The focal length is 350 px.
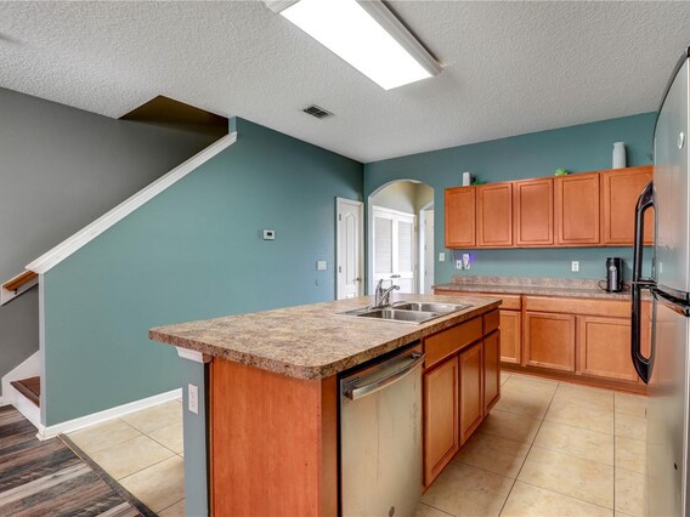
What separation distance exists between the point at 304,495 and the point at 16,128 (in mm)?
3995

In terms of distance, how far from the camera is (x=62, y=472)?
87.9 inches

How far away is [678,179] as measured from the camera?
0.83 metres

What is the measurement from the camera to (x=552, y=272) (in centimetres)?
410

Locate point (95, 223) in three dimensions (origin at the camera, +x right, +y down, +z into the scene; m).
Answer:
(-2.02, -0.28, 2.98)

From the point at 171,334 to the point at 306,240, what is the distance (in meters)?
3.24

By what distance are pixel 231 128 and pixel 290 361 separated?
11.4ft

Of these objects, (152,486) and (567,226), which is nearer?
(152,486)

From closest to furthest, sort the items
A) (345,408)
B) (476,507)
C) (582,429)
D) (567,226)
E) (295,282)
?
(345,408)
(476,507)
(582,429)
(567,226)
(295,282)

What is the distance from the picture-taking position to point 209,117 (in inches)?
184

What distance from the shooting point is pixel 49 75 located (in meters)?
2.97

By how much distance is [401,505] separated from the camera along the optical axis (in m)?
1.53

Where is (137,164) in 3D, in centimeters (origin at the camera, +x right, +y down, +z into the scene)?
(-232, -106, 410)

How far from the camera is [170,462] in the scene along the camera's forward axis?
90.9 inches

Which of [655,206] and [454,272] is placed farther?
[454,272]

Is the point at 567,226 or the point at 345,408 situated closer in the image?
the point at 345,408

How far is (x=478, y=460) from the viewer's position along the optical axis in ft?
7.15

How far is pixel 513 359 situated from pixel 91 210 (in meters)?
4.70

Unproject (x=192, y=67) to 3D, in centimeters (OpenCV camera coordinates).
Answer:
(-118, -149, 281)

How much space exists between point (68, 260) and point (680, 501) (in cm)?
356

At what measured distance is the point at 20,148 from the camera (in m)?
3.32

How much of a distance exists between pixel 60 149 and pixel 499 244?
4734 millimetres

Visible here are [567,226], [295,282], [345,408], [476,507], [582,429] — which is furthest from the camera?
[295,282]
